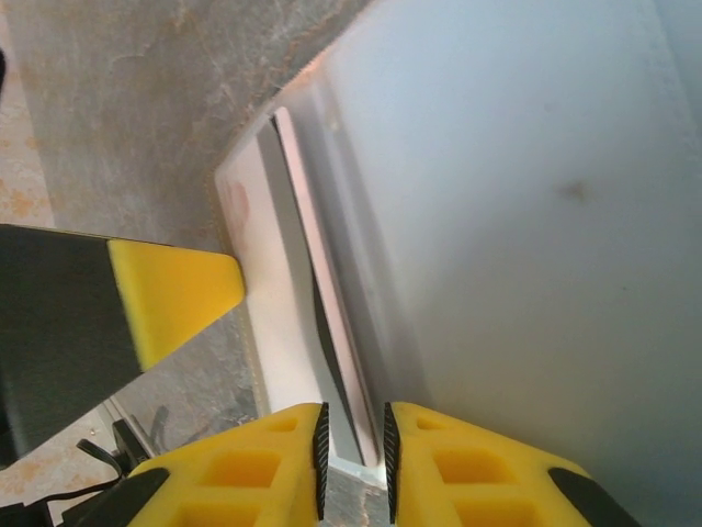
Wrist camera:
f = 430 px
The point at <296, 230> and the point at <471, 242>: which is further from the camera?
point at <296, 230>
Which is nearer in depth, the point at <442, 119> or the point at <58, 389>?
point at <442, 119>
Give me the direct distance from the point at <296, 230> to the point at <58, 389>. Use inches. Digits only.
2.8
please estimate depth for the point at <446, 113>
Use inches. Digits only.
3.2
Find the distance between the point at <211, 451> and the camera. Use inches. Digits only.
2.7
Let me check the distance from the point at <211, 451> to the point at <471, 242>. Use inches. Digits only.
2.3
